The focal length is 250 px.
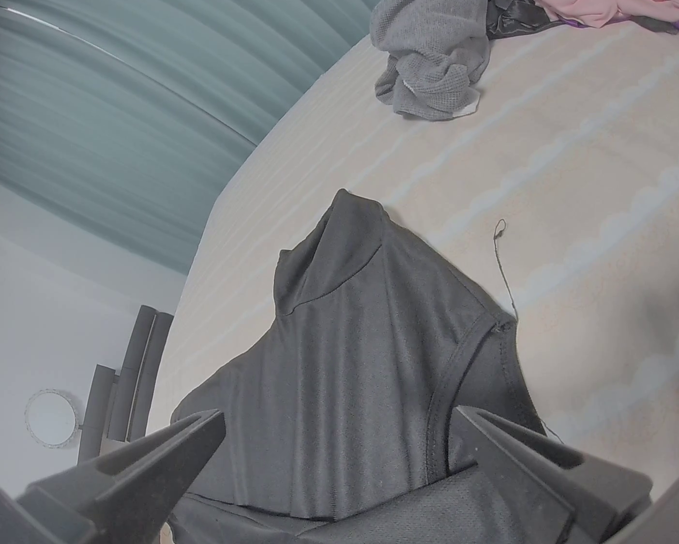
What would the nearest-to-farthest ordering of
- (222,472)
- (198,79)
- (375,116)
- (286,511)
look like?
(286,511)
(222,472)
(375,116)
(198,79)

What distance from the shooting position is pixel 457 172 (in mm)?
204

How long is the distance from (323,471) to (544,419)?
0.158 m

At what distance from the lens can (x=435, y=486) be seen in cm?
10.4

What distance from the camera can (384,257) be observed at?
0.208 metres

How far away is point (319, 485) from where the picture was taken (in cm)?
15.6

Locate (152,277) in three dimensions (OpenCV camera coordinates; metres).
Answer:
(-1.826, 0.027, 2.096)

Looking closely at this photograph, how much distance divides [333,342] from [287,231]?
233 mm

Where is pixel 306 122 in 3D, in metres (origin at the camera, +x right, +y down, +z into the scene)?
(-0.090, -0.419, 0.648)

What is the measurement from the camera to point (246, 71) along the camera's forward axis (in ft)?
3.574

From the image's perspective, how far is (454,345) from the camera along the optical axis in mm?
142

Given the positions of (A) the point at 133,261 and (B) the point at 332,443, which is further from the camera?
(A) the point at 133,261

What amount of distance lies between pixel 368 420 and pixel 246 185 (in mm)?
883

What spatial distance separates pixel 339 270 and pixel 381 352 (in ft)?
0.303

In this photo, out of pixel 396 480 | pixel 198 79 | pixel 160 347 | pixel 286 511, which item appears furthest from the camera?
pixel 160 347

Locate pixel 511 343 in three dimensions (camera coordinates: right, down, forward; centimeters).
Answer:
(9.9, 3.9, 12.3)

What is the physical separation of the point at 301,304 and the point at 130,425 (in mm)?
2281

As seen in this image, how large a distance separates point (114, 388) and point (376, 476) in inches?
95.70

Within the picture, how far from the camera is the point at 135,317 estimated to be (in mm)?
1876

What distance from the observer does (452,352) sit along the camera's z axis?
0.141 meters

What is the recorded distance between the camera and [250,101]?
4.004ft

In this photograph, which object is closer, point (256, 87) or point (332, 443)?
point (332, 443)

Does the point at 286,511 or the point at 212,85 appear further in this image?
the point at 212,85
